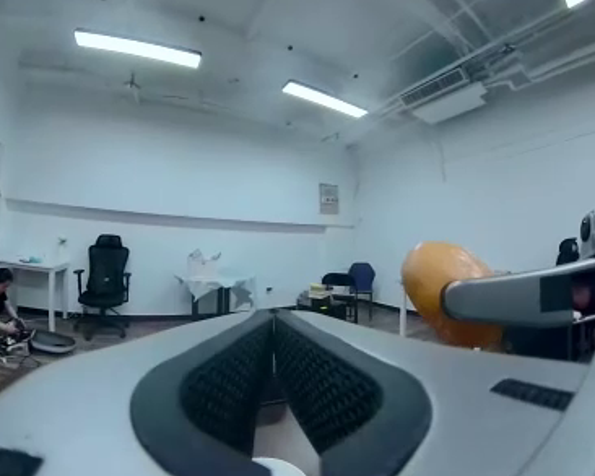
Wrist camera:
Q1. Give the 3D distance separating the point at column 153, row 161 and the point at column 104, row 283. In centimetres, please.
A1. 180.8

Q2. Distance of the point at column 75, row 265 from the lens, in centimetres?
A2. 259.7

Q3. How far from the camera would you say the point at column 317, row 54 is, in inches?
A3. 103.3

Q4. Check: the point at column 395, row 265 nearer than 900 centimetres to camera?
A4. Yes

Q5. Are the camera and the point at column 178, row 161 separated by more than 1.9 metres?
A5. Yes

